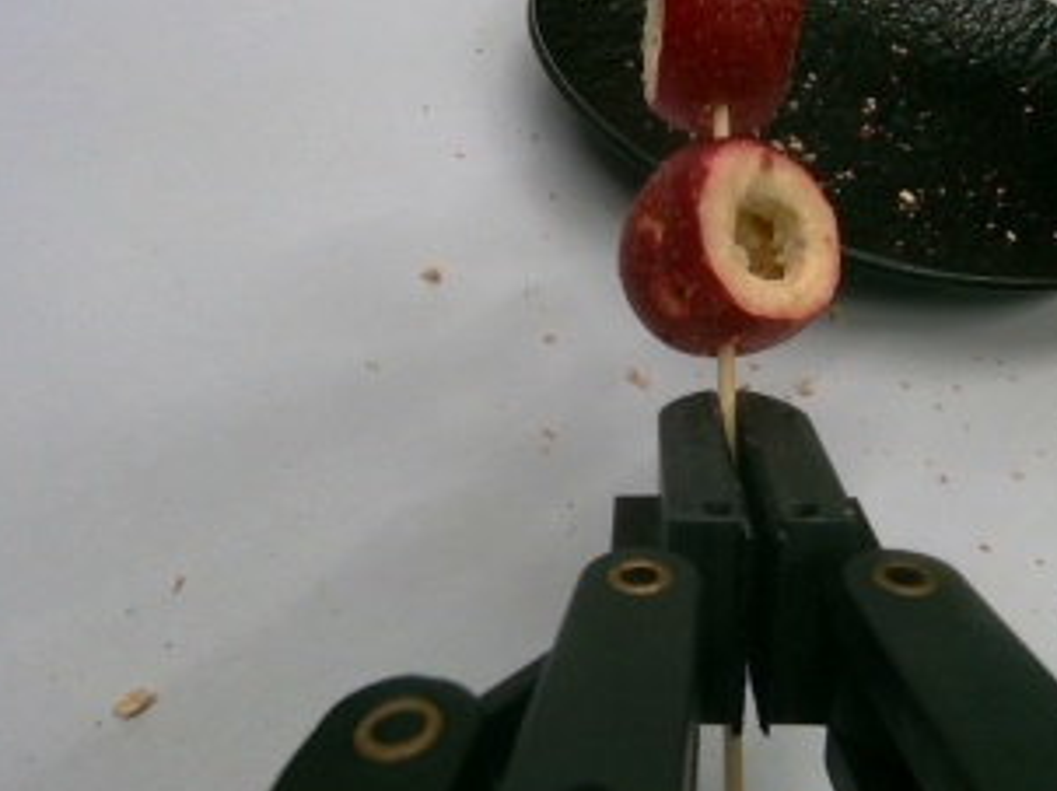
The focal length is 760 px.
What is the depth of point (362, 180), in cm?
19.1
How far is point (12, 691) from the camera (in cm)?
11.0
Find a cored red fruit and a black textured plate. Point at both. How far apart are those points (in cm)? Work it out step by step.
Cored red fruit: at (726, 260), depth ≈ 7.9 cm
Black textured plate: at (988, 141), depth ≈ 23.8 cm
Offset across the image ≈ 12.2 cm
Depth offset = 23.8 - 7.9 = 15.9 cm
Total distance = √(offset across the image² + depth offset²) = √(12.2² + 15.9²) = 20.0 cm
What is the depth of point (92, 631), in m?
0.116
